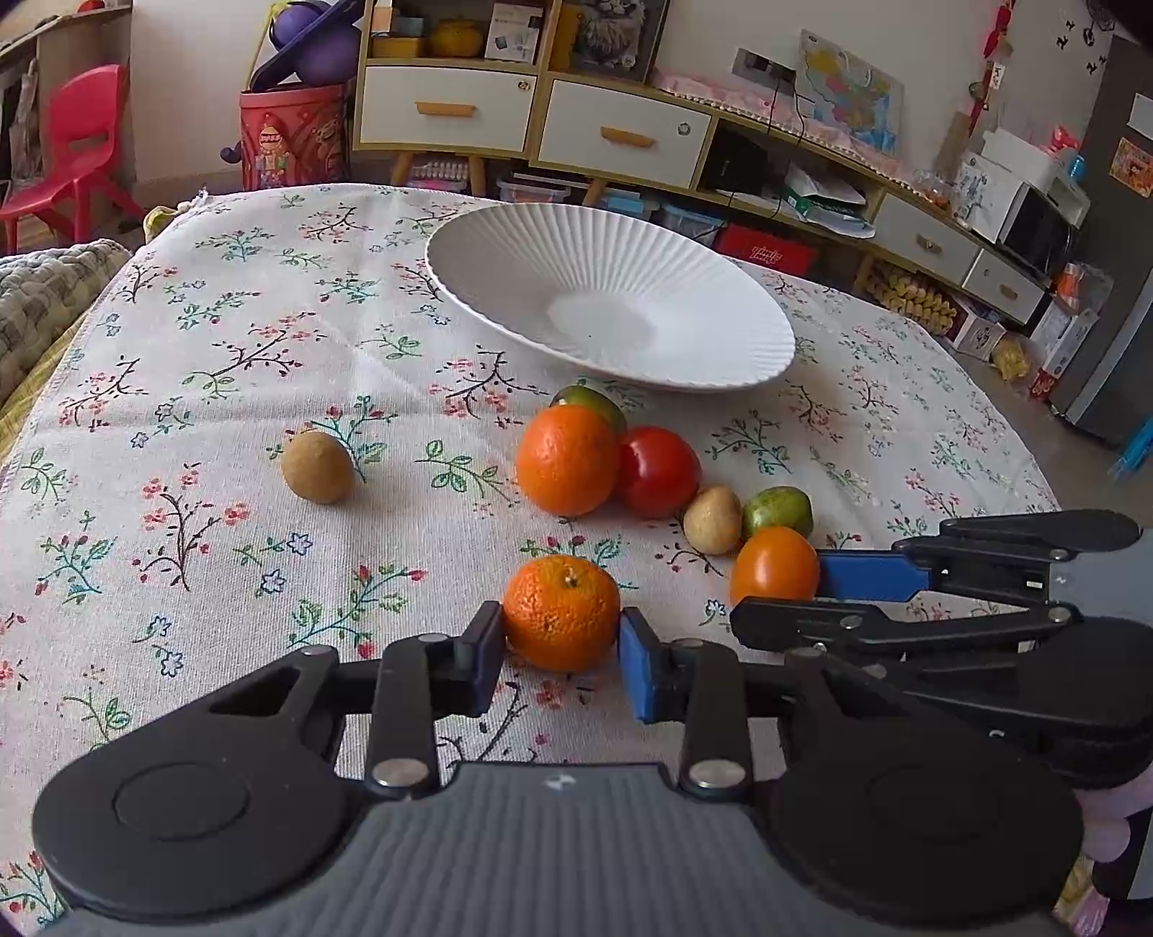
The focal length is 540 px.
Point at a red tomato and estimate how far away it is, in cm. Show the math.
Location: (658, 479)
Opposite edges: (654, 518), (665, 429)
Apparent size = √((665 − 654)² + (518 − 429)²) = 90 px
Real size ≈ 3.6 cm
Depth = focal length × real size / apparent size = 540 × 3.6 / 90 = 21.6 cm
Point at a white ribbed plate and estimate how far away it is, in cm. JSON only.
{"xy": [610, 294], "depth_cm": 33.0}
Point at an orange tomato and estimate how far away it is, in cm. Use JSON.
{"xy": [778, 564], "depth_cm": 17.6}
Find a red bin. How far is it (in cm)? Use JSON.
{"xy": [294, 125], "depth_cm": 84.8}
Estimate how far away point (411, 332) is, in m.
0.267
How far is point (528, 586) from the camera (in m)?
0.150
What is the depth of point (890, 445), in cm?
31.1
